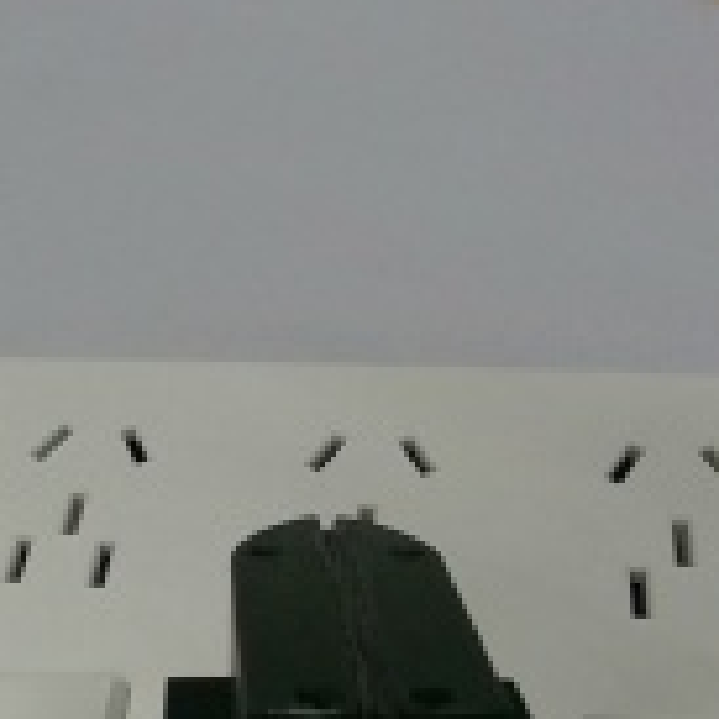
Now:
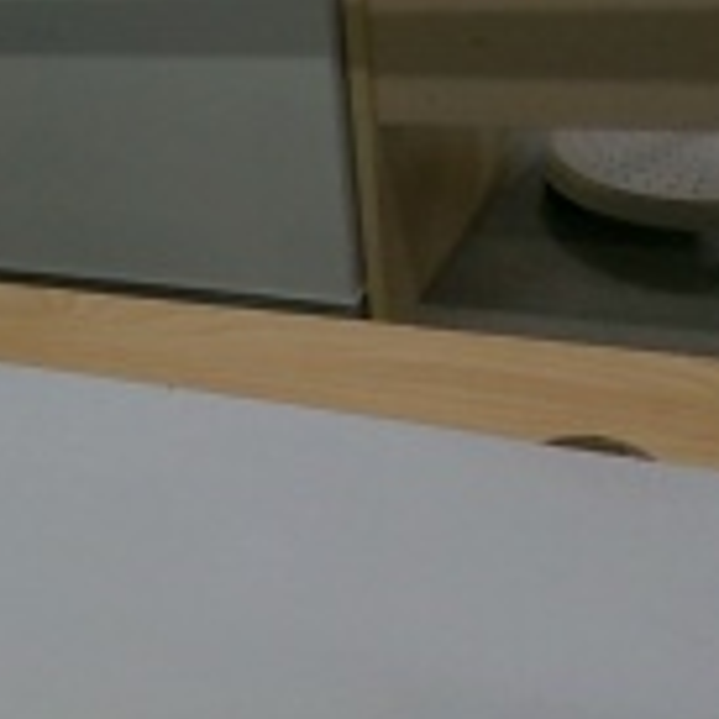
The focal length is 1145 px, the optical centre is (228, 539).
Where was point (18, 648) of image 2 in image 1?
[174, 225]
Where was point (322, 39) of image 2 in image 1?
out of view
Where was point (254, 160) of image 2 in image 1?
out of view
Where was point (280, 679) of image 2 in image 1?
[519, 291]
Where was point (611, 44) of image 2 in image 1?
out of view
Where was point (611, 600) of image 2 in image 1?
out of view
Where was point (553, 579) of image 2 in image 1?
out of view
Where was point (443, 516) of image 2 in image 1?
out of view
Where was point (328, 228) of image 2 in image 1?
out of view
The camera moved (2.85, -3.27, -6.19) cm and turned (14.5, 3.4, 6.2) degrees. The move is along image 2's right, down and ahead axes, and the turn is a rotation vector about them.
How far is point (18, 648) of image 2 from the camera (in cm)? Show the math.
Match in image 1: (174, 225)
Lens distortion: small
With the camera's turn undone = (174, 225) rotated by (-14.5, -3.4, -6.2) degrees = (91, 532)
Shift in y = 532 - 648 = -116 px
Pixels from centre = 532 - 539 = -7 px
Depth = (focal length * move down - pixels from centre * move ahead) / shift = (1145 * (-3.27) - (-7) * (-6.19)) / (-116) = (-3744.15 - 43.33) / (-116) = -3787.48 / (-116) = 32.7 cm
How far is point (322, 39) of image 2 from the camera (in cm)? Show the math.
Match in image 1: out of view, so can't triangulate
Depth ~ 138.7 cm
